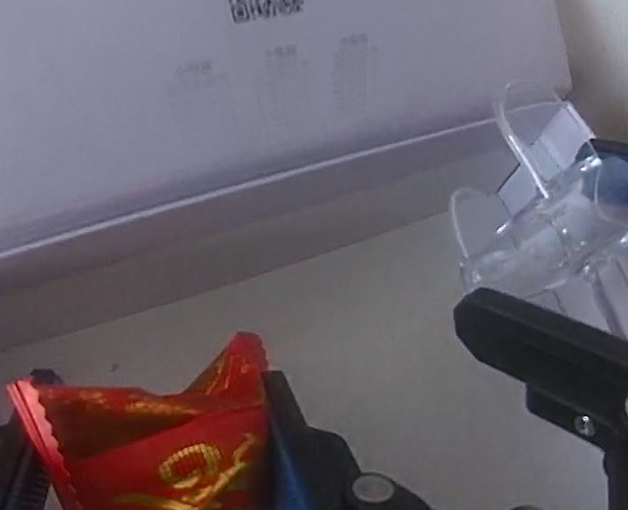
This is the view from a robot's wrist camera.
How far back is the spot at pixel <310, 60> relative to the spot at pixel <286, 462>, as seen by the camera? Around 33 mm deeper.
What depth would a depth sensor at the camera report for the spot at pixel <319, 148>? It's roughly 129 mm from the lens.
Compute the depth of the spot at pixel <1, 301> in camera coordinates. Around 115 mm.
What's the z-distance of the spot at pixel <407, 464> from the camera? It's about 160 mm away.
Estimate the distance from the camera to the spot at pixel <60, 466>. 77 mm from the camera.
